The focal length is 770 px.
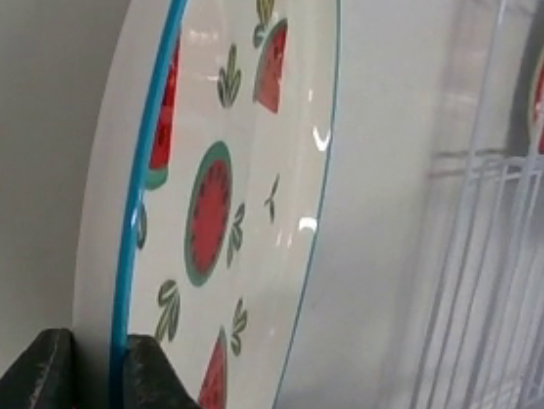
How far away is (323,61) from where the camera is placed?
28.8 cm

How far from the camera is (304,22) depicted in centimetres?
26.8

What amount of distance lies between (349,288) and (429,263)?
3.55 inches

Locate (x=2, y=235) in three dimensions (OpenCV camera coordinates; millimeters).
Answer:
(-81, 9, 222)

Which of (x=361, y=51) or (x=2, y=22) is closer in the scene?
(x=2, y=22)

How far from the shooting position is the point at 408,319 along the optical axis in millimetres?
470

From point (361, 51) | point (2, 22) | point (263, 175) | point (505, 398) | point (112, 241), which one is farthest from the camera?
point (505, 398)

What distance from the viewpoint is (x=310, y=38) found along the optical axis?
0.276 m

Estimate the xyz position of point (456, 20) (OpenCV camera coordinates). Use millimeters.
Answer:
(93, -94, 424)

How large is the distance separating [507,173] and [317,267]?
204 millimetres

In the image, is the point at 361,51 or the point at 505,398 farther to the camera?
the point at 505,398

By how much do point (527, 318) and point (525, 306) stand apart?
0.018 m

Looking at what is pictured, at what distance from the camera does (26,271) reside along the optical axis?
9.15 inches

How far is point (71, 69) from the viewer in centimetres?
22.9

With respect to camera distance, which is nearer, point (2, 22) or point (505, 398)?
point (2, 22)

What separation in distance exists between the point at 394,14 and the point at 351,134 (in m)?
0.058

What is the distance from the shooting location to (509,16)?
476mm

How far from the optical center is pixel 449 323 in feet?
1.676

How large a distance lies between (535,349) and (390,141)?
0.346 metres

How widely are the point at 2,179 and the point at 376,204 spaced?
0.227m

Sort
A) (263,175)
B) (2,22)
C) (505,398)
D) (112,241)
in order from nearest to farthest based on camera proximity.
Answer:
(112,241) → (2,22) → (263,175) → (505,398)

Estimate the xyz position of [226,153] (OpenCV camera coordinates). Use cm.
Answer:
(-1.4, -1.5, 23.5)

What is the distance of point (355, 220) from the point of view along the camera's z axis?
1.279 ft
